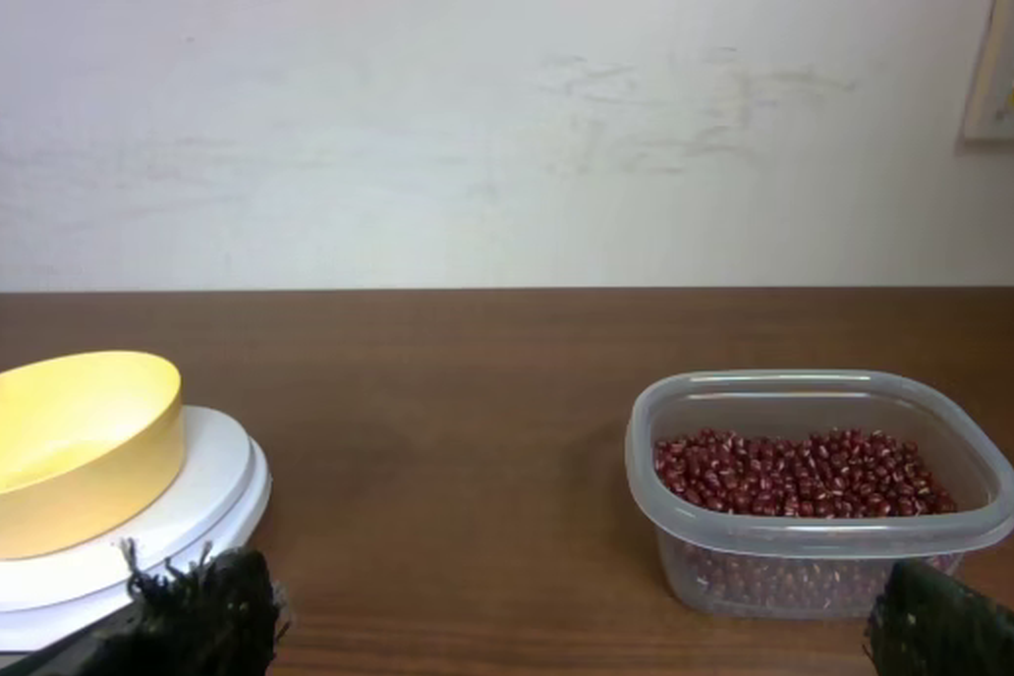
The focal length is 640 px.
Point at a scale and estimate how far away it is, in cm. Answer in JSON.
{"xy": [34, 598], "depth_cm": 26.9}
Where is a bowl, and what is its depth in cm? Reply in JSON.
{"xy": [755, 566], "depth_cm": 26.0}
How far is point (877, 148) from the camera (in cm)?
56.2
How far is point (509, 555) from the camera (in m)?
0.329
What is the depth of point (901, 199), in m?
0.583
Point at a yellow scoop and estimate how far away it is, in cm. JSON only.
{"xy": [69, 421], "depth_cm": 34.3}
